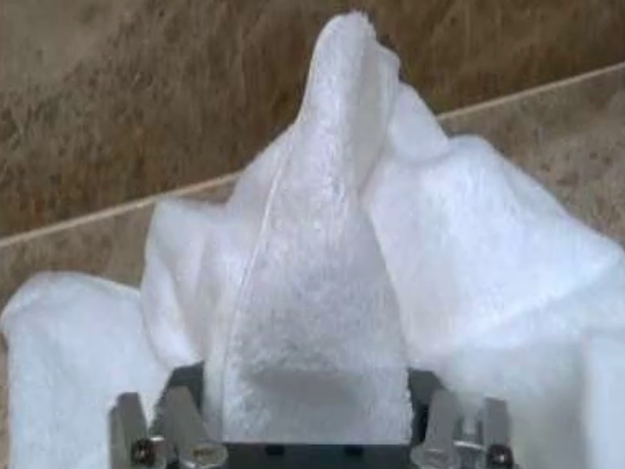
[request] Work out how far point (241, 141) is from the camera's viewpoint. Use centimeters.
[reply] ~30.9 centimeters
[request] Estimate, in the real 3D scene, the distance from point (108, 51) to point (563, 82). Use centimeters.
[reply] ~34.2 centimeters
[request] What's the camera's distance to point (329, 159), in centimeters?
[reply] ~17.6 centimeters
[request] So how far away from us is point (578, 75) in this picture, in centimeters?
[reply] ~42.9 centimeters
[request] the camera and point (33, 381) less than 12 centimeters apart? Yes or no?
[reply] no
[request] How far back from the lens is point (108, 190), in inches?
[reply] ~11.2 inches
